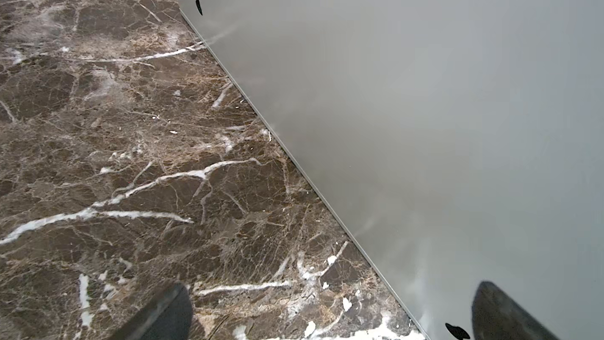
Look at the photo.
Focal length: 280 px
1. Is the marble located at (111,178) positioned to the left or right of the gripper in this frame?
left
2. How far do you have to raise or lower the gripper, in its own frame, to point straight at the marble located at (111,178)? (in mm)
69 down
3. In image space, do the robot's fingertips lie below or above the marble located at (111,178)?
below
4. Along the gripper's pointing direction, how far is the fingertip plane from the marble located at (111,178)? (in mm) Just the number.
175
